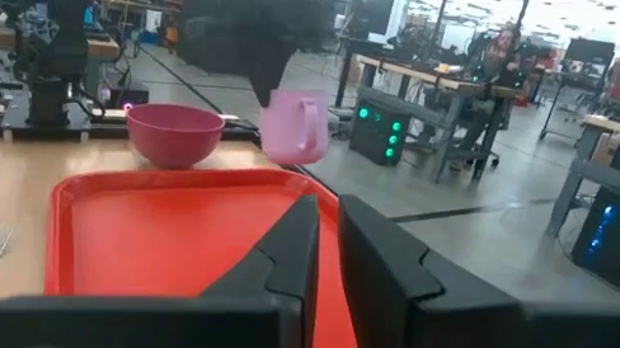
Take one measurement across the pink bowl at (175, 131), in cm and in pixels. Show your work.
Real size ≈ 13.4 cm
Edge pixels: (130, 136), (220, 136)
Apparent size = 220 − 130 = 90 px
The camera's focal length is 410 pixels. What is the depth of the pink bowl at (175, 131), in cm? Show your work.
Depth = focal length × real size / apparent size = 410 × 13.4 / 90 = 61.0 cm
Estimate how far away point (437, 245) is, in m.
2.484
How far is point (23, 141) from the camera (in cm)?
63.6
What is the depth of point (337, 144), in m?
4.197
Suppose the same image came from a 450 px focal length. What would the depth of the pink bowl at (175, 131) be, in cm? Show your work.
Depth = focal length × real size / apparent size = 450 × 13.4 / 90 = 67.0 cm
